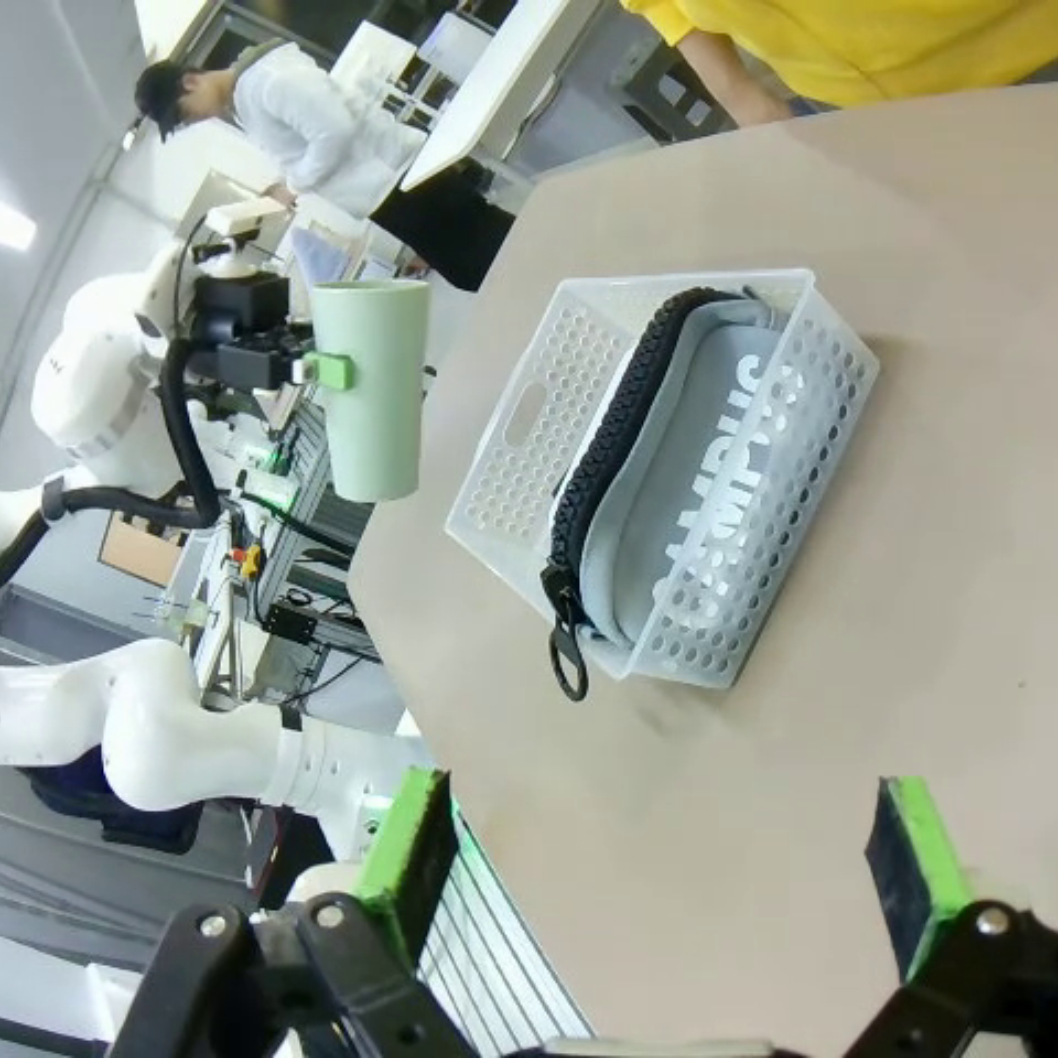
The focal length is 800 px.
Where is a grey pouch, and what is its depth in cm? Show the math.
Location: (629, 490)
Opposite edges: (552, 667), (726, 294)
Apparent size = √((726 − 552)² + (667 − 294)²) = 412 px
Physical size ≈ 21.7 cm
Distance = focal length × physical size ÷ apparent size = 800 × 21.7 ÷ 412 = 42.1 cm
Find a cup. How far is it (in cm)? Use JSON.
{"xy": [371, 325], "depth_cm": 52.7}
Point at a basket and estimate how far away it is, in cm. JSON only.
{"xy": [792, 413], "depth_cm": 37.3}
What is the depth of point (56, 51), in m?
2.415
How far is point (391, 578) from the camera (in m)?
0.878
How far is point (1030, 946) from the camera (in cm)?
8.9
